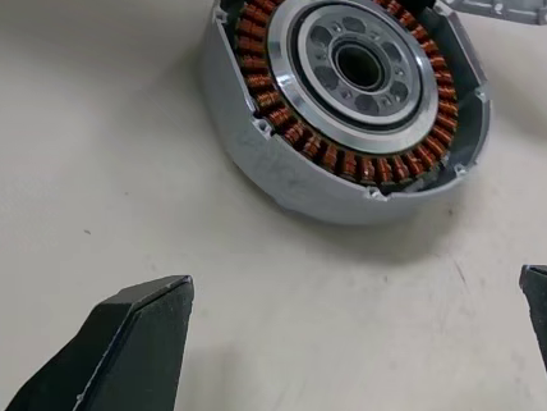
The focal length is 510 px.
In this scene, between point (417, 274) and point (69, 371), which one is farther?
point (417, 274)

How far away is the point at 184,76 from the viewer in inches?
6.82

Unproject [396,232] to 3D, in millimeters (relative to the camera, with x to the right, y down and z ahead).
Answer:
(44, 9, 176)

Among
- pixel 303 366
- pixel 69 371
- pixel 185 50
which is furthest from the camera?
pixel 185 50

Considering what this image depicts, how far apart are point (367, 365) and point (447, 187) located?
0.061 m

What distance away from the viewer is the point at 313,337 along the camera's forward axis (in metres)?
0.150

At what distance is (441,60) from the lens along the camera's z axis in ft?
0.593

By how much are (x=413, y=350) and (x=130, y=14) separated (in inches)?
5.77

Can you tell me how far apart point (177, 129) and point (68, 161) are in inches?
1.35

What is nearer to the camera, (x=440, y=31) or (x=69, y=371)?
(x=69, y=371)

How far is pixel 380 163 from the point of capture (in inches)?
6.07

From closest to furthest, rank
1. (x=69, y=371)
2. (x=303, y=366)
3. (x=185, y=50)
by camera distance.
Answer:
(x=69, y=371), (x=303, y=366), (x=185, y=50)

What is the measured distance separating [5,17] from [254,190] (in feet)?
0.305

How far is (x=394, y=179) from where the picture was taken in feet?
0.510

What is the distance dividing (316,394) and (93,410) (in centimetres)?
9.4

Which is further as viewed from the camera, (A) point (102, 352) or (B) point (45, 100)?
(B) point (45, 100)

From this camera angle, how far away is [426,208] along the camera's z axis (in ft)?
0.607

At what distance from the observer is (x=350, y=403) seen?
14.5cm

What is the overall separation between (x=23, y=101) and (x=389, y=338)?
0.132 meters

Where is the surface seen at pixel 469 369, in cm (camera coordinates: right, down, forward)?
(6.6, 5.5, 16.4)

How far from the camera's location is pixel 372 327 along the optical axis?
0.158 m

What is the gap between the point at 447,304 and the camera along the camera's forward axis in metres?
0.172

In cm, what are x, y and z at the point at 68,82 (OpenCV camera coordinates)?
(-6.2, -3.7, 15.8)
